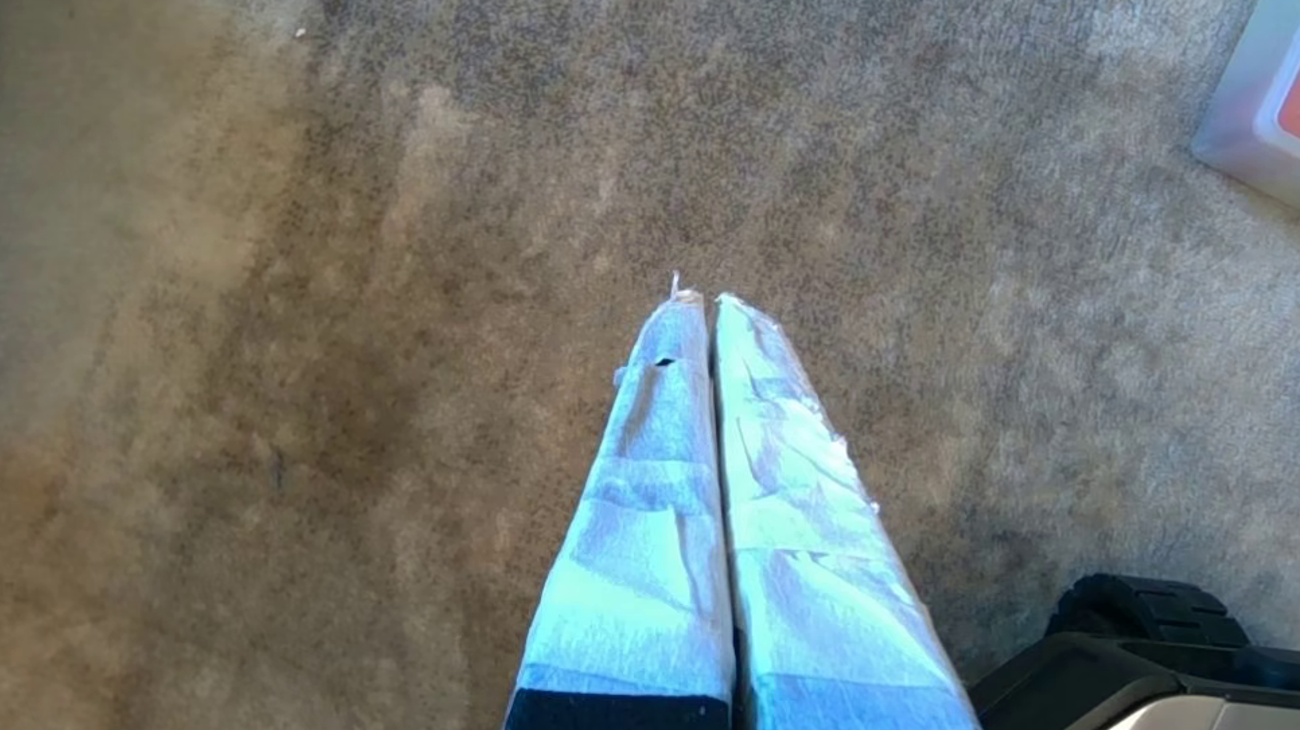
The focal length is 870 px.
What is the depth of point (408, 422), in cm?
57.2
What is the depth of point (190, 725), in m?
0.58
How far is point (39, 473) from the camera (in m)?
0.57
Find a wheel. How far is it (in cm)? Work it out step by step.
Location: (1123, 606)
Opposite edges: (1059, 602), (1229, 616)
Apparent size = √((1229 - 1059)² + (616 - 602)²) = 171 px
Real size ≈ 10.0 cm
Distance = focal length × real size / apparent size = 870 × 10.0 / 171 = 50.9 cm
